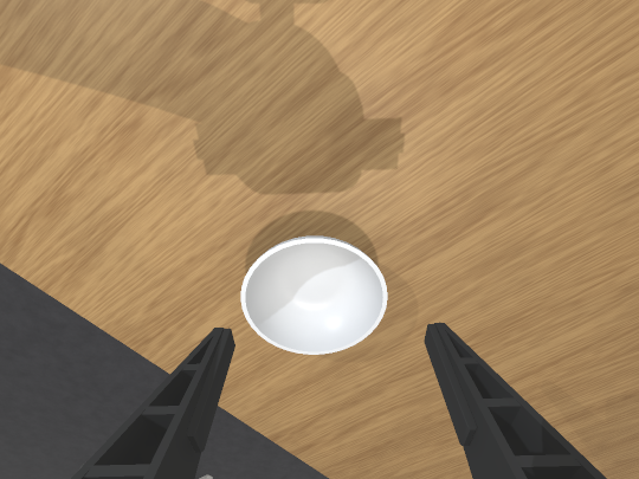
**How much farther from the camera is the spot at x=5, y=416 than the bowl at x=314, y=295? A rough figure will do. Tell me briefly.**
About 142 cm.

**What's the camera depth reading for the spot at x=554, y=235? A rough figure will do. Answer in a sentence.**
I'd estimate 22 cm.

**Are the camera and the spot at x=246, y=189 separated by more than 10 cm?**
yes

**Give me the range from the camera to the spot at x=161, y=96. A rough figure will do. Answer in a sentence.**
The depth is 18 cm.

